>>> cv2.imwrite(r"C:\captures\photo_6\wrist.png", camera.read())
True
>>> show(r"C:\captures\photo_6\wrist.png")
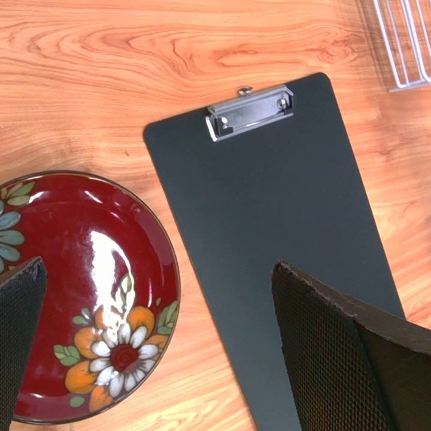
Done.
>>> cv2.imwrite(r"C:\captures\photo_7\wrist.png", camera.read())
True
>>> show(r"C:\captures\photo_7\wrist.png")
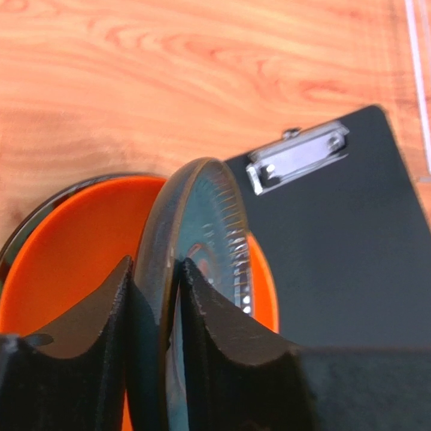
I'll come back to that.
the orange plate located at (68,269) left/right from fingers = left 2 inches
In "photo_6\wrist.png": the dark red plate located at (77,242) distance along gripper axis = 3 inches
